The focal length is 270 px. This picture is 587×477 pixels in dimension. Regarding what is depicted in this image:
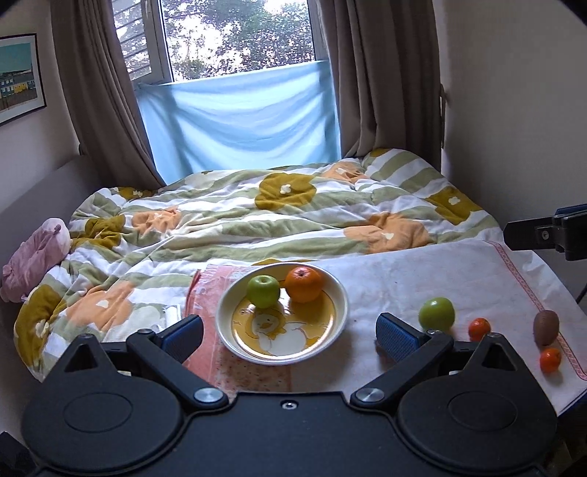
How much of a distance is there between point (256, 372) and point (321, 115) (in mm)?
1506

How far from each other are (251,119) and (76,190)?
1081 mm

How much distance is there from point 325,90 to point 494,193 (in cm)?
106.5

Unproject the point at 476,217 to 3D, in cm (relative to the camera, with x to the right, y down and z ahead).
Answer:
(66.3, -13.2, 80.0)

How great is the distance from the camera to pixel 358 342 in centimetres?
36.6

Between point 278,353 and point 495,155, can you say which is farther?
point 495,155

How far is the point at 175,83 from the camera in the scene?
4.171ft

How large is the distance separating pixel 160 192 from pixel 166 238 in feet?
1.893

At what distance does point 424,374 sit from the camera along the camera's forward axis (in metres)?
0.072

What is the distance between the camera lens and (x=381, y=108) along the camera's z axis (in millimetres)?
1153

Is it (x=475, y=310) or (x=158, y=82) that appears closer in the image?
(x=475, y=310)

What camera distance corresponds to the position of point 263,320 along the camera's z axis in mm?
416

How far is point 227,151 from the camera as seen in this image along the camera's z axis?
5.090 ft

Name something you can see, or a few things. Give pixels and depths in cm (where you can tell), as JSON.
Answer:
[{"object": "orange", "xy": [305, 283], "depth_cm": 41.5}, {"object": "white cloth", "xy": [440, 272], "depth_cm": 45.2}, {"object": "pink printed cloth", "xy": [206, 294], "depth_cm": 48.2}, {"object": "green apple", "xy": [263, 291], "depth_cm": 40.7}, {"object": "brown kiwi", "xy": [546, 327]}]

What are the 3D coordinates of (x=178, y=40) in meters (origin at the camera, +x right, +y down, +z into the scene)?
(-0.654, -1.261, 1.143)

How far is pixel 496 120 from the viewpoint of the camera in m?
0.831

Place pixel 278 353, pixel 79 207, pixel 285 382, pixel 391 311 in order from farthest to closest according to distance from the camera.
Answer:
pixel 79 207 > pixel 391 311 > pixel 278 353 > pixel 285 382

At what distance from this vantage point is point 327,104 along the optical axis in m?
1.417
